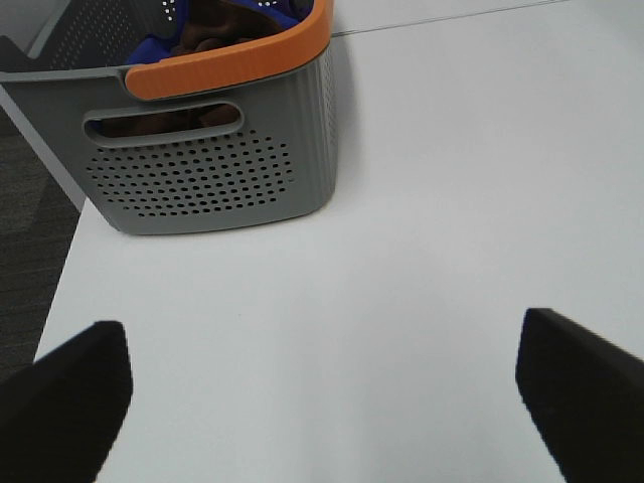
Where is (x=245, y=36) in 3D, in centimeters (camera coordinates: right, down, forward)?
(-8.2, -20.0, 54.6)

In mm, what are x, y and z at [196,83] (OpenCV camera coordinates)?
(-84, -93, 339)

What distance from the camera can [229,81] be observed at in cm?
34.1

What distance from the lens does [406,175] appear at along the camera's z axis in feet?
1.661

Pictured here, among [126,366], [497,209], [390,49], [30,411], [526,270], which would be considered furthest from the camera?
[390,49]

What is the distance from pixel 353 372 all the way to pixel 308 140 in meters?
0.188

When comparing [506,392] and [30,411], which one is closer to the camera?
[30,411]

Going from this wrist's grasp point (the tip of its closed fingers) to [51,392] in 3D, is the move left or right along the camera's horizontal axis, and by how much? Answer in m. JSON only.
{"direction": "left", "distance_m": 0.047}

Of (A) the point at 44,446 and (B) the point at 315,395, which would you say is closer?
(A) the point at 44,446

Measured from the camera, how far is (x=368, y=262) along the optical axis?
44.1 centimetres

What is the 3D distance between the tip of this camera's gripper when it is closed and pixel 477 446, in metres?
0.265

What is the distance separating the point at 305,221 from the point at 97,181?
0.187 m

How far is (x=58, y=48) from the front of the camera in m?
0.476

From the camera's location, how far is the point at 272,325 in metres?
0.411

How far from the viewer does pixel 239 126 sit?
37.7 cm

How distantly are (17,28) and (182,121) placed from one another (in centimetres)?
28.2

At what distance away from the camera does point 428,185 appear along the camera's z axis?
1.618 feet

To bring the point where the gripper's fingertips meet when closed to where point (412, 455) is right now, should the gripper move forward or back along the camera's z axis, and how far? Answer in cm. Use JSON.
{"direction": "forward", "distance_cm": 21.3}

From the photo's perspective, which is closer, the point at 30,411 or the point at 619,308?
the point at 30,411

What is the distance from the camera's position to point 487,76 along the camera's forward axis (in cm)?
59.8

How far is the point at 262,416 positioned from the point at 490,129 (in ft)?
1.220

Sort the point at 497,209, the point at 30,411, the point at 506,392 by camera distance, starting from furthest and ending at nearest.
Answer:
the point at 497,209 > the point at 506,392 > the point at 30,411

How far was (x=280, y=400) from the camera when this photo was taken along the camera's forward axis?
369 mm

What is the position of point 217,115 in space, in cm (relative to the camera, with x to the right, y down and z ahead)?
(-7.8, -8.0, 38.2)

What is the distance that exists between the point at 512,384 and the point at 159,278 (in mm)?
309

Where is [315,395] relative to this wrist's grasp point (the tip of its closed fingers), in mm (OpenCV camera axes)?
(-3, 99, 247)

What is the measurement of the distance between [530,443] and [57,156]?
0.411 m
